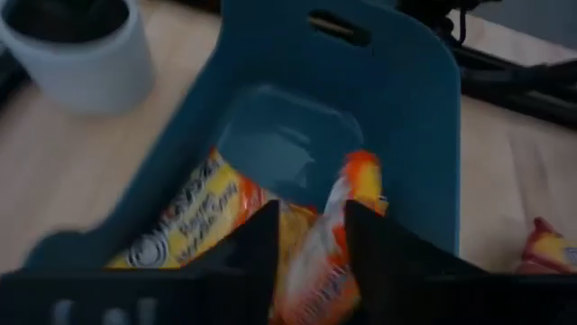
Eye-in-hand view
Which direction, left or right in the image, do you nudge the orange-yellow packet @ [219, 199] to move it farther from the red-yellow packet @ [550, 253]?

left

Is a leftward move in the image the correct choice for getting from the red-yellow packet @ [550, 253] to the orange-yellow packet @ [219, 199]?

yes

